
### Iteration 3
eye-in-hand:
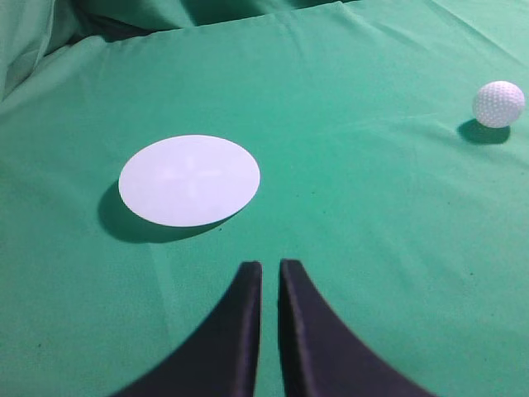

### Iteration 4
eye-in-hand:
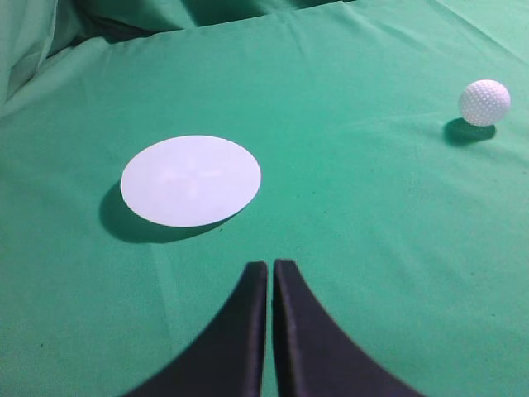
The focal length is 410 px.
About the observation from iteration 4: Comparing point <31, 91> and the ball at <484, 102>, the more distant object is point <31, 91>.
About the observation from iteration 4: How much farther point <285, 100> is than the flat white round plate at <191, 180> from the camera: 0.101 m.
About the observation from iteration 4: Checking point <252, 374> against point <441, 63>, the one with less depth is point <252, 374>.
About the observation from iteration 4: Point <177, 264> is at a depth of 0.289 m.
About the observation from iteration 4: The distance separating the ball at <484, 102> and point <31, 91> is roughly 0.519 m.
